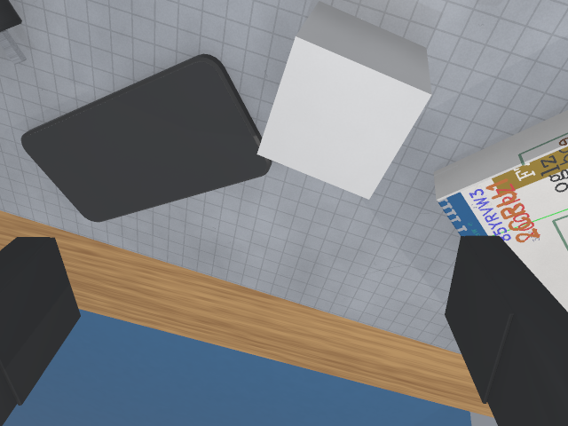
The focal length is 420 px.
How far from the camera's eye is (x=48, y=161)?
0.294m

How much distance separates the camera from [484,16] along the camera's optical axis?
187 millimetres

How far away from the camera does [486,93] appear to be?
0.682 ft

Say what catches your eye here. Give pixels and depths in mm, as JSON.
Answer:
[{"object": "cube", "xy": [346, 100], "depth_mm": 168}, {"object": "phone", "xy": [151, 142], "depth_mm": 264}]

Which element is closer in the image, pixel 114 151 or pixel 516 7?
pixel 516 7

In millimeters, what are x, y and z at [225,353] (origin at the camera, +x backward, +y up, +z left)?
(-2078, -686, 283)

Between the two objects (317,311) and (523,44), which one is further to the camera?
(317,311)

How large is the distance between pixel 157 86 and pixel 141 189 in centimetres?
8.0

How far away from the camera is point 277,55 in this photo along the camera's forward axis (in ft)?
0.723

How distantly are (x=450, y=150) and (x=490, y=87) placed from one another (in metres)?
0.039

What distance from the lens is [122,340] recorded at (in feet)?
7.249

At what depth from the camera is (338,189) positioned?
264mm

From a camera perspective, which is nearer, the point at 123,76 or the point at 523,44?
the point at 523,44

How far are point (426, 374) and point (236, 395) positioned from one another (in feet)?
7.121

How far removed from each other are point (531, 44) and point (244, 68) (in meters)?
0.140

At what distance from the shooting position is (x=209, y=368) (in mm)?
2206

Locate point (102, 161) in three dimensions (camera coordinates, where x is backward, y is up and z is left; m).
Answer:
(-0.283, 0.033, 0.119)

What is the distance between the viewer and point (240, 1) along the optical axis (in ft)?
0.682
